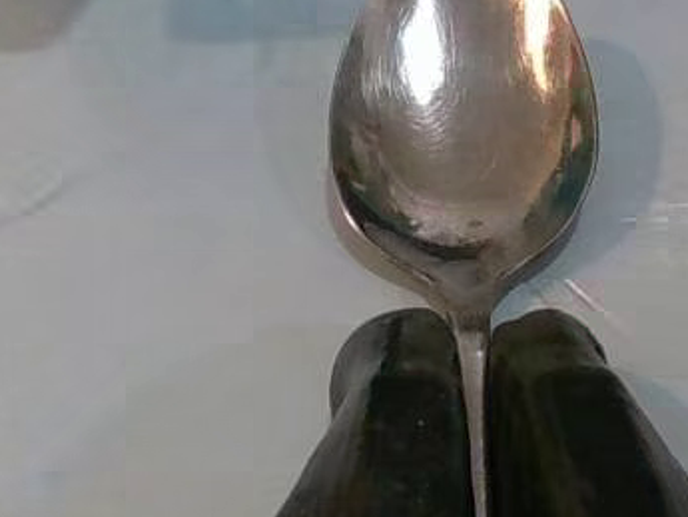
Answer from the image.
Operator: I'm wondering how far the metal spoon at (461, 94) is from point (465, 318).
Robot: 0.034 meters
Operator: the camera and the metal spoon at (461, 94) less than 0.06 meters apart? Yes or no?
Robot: no
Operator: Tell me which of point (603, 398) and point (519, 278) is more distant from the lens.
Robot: point (519, 278)
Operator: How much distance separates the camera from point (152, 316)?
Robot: I'd say 0.121 meters.
